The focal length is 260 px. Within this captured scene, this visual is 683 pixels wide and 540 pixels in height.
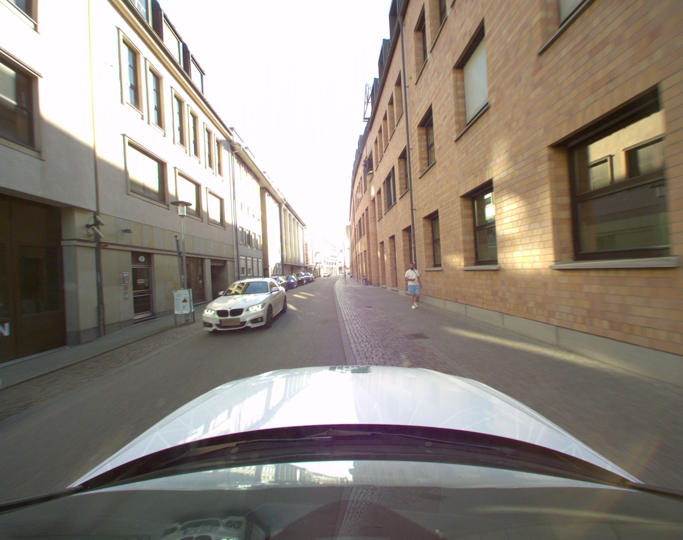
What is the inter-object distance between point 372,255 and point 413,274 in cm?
1248

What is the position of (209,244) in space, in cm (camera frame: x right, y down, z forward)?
(-848, -149, 1583)

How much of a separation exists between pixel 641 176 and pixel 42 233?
13.1 metres

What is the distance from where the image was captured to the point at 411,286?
970cm

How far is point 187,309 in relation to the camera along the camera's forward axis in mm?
9303

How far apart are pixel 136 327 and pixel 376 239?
17.0 meters

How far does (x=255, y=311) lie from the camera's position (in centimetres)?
699

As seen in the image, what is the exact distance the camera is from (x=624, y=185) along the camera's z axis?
367 cm

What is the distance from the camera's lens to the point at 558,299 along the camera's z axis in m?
4.44

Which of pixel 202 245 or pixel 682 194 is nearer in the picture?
pixel 682 194

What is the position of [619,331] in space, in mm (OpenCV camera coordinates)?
(3767, 857, 3523)

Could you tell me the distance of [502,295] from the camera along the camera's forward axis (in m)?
5.89

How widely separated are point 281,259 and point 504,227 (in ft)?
107

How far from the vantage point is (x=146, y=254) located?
1069 cm

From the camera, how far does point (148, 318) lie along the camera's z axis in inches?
413

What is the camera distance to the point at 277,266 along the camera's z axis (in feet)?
109

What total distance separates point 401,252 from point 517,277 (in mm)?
8505

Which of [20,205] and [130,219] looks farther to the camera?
[130,219]

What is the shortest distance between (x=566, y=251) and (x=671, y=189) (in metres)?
1.74

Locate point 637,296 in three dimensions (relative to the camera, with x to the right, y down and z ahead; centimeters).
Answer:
(376, 36, 330)

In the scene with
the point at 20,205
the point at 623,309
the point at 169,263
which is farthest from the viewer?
the point at 169,263

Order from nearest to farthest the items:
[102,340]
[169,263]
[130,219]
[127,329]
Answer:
[102,340], [127,329], [130,219], [169,263]

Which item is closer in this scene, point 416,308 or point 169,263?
point 416,308
